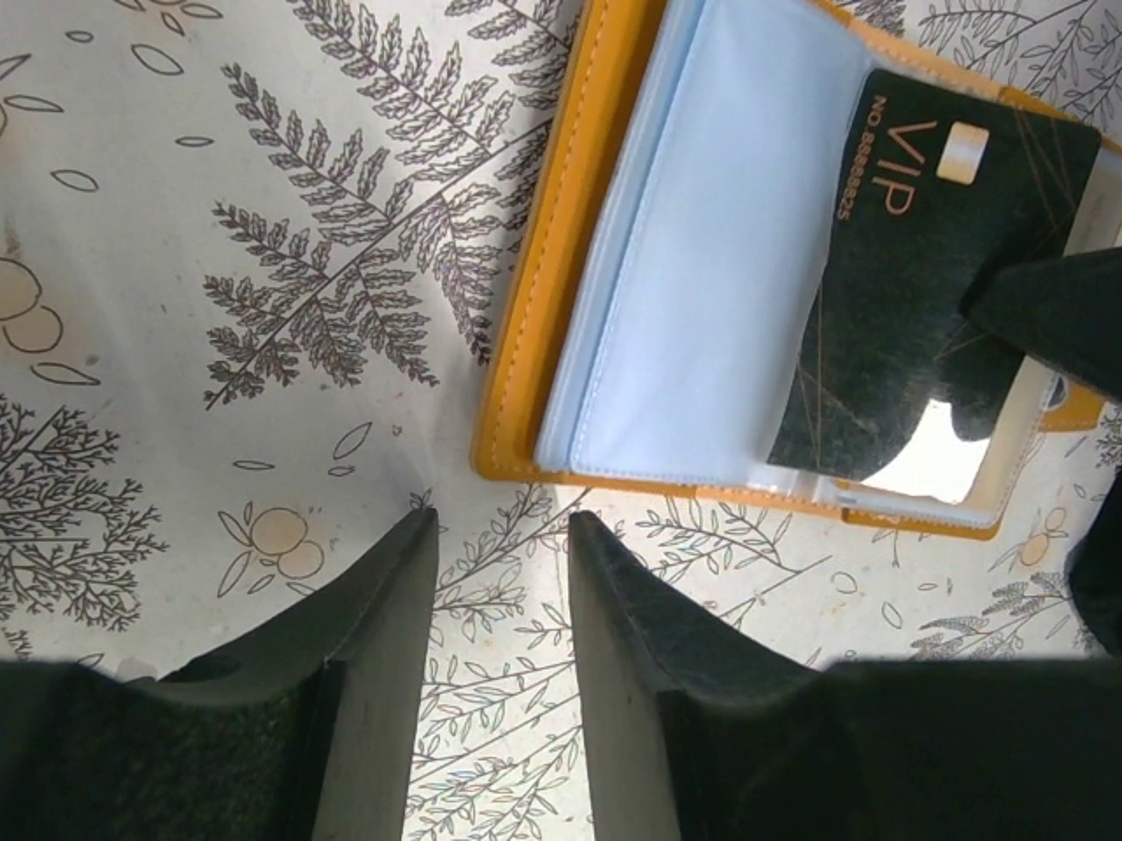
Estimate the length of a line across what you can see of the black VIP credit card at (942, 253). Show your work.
Real size: about 8.0 cm
Opposite edges: (886, 463), (985, 99)
Size in pixels = sqrt((985 - 886)^2 + (463 - 99)^2) = 377 px
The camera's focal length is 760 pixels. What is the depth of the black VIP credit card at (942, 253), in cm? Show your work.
Distance from the camera = focal length * real size / size in pixels = 760 * 8.0 / 377 = 16.1 cm
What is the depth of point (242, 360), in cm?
13.0
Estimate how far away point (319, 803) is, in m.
0.062
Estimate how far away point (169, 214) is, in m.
0.119
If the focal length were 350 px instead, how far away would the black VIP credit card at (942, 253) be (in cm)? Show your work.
Distance from the camera = focal length * real size / size in pixels = 350 * 8.0 / 377 = 7.4 cm
